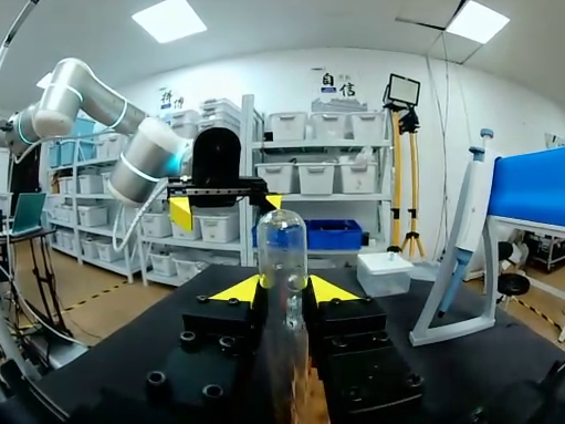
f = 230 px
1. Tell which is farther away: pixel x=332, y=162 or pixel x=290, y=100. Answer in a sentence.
I think pixel x=290, y=100.
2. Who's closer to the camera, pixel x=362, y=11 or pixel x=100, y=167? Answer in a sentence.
It's pixel x=362, y=11.
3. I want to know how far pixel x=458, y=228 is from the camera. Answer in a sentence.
Pixel x=458, y=228 sits about 25 centimetres away.
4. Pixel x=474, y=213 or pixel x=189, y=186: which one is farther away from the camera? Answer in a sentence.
It's pixel x=189, y=186.
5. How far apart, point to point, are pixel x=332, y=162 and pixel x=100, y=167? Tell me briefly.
About 325 centimetres apart.
